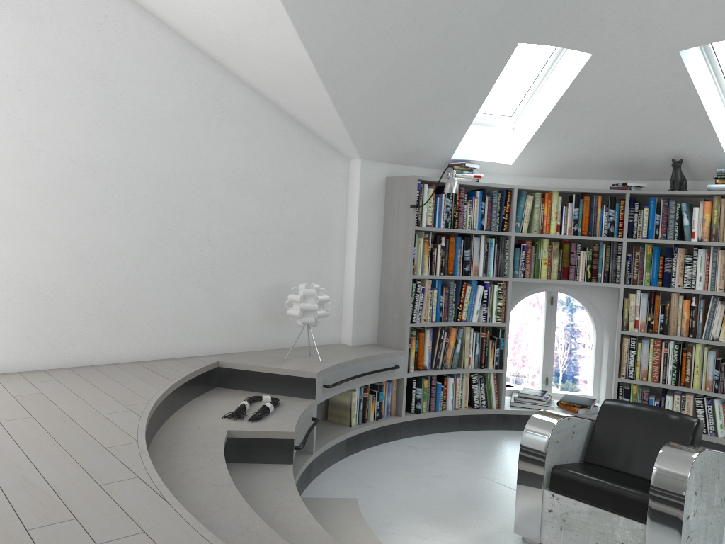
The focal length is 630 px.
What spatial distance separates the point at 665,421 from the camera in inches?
132

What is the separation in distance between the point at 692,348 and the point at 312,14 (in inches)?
150

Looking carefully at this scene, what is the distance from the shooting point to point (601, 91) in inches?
184

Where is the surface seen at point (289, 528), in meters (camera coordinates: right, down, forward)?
(-0.30, 1.13, 2.59)

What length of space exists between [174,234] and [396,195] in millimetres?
1779

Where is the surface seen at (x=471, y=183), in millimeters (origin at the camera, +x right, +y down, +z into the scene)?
(891, -570, 5111)

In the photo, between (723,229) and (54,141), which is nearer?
(54,141)

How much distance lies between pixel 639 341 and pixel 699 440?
203cm

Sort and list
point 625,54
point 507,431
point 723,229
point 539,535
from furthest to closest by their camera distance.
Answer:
point 507,431
point 723,229
point 625,54
point 539,535

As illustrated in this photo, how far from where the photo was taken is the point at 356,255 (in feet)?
16.2

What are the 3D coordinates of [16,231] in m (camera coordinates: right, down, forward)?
(-1.93, -0.12, 3.51)

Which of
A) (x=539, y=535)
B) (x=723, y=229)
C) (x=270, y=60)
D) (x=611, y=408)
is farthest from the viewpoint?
(x=723, y=229)

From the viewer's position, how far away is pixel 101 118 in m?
3.77

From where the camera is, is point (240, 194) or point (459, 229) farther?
point (459, 229)

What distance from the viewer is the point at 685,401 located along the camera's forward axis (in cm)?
497

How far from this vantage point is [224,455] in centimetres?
290

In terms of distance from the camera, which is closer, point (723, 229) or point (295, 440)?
point (295, 440)

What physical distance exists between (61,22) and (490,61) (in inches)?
106

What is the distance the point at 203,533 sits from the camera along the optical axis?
179 centimetres

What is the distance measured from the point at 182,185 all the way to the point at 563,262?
3.17 meters

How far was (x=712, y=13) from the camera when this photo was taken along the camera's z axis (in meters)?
3.90

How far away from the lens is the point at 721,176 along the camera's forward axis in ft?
15.9

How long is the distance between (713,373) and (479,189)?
2.30 m
